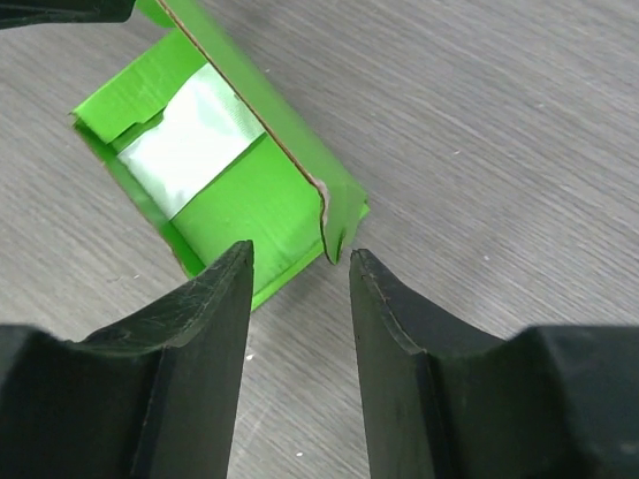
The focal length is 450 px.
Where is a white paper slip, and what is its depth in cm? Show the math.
Position in the image: (207, 127)
Opposite edges: (164, 114), (218, 173)
Apparent span = sqrt((218 - 164)**2 + (173 - 114)**2) = 80 px
Actual span ~ 4.1 cm
Depth = focal length * actual span / apparent span = 450 * 4.1 / 80 = 23.1 cm
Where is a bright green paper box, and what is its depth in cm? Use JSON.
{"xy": [284, 196], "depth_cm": 22.5}
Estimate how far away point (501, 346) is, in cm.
4.1
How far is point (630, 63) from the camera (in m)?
0.224
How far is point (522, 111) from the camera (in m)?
0.224
